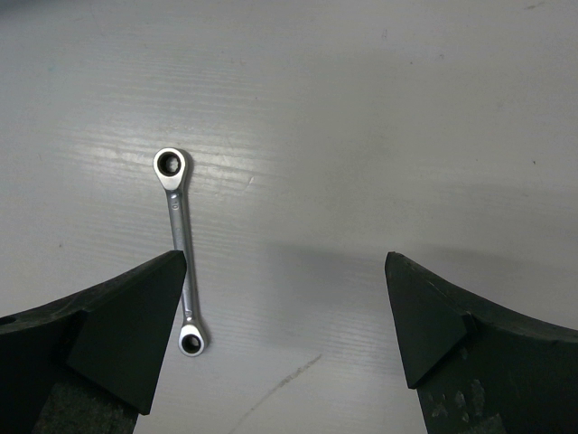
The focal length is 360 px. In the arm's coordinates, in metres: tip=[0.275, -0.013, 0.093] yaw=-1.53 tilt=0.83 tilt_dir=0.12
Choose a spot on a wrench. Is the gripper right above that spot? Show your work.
Wrench: pixel (172, 165)
Spot straight below the gripper: (299, 239)
Gap right in the picture ≈ -0.083 m
Gap up in the picture ≈ 0.048 m
Picture right, in the arm's axes = (cos(yaw), sin(yaw)) = (cos(-1.53), sin(-1.53)) = (0.041, -0.999)
Picture up, in the arm's axes = (-sin(yaw), cos(yaw)) = (0.999, 0.041)
Move = gap right × picture right + gap up × picture up = -0.083 × (0.041, -0.999) + 0.048 × (0.999, 0.041) = (0.045, 0.085) m
New position = tip + move = (0.275, -0.013) + (0.045, 0.085) = (0.320, 0.072) m
Length of the move = √(0.045² + 0.085²) = 0.096 m
Lined up (within 0.02 m)? 0.096 ≥ 0.02, so no
